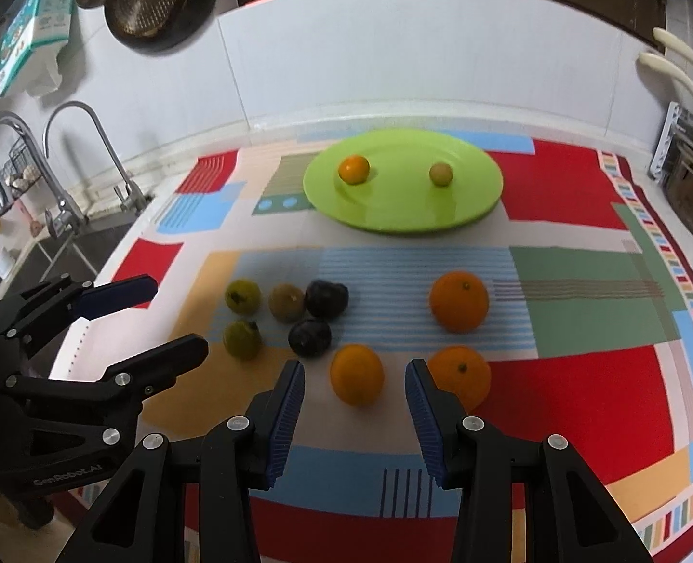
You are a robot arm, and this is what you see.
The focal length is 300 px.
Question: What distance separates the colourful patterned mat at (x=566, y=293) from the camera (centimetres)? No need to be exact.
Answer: 20

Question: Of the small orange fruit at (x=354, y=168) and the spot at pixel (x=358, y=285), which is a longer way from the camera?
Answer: small orange fruit at (x=354, y=168)

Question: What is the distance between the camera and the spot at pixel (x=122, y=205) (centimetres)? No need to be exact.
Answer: 39

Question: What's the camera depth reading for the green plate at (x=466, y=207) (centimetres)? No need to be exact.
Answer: 25

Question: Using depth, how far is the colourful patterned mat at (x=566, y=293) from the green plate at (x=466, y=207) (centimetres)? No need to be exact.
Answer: 12

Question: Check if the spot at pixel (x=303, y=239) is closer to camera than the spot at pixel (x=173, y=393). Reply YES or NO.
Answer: NO

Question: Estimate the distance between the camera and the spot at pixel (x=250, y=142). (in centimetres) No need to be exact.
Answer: 41

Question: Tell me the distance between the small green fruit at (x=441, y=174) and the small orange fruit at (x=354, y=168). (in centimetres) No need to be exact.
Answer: 9

